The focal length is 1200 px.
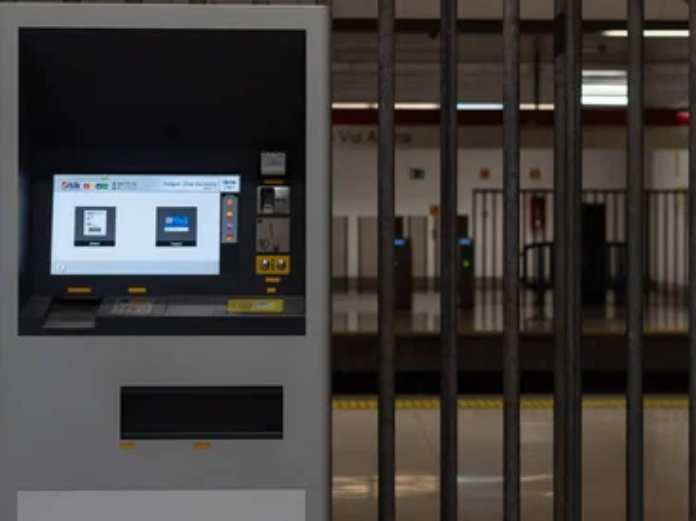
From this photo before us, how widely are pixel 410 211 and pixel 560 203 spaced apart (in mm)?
15813

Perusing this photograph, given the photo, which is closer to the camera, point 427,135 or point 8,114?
point 8,114

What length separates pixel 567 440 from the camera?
3510mm

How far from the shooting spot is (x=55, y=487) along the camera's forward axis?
122 inches

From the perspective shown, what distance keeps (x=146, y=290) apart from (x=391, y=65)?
94cm

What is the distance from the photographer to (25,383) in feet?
10.2

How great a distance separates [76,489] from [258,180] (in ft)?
3.04

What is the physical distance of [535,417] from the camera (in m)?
10.6

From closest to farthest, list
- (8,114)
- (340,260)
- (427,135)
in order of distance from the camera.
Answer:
1. (8,114)
2. (427,135)
3. (340,260)

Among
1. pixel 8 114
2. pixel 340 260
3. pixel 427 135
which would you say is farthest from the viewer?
pixel 340 260

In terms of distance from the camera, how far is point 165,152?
327 cm

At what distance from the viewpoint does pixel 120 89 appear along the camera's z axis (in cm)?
327

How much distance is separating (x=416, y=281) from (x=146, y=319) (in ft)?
67.6

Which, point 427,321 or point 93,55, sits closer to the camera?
point 93,55

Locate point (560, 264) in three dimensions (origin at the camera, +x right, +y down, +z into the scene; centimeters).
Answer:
(63, 1, 355)

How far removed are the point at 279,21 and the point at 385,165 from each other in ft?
1.85

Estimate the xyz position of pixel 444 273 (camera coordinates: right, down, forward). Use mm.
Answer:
(284, 39, 3507)

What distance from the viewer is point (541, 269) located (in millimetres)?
19883

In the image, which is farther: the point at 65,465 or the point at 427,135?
the point at 427,135

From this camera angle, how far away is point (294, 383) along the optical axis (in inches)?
121

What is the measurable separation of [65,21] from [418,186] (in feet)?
53.5

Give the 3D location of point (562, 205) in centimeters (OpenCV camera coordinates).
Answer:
(64, -17, 357)

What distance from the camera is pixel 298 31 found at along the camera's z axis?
10.1 ft
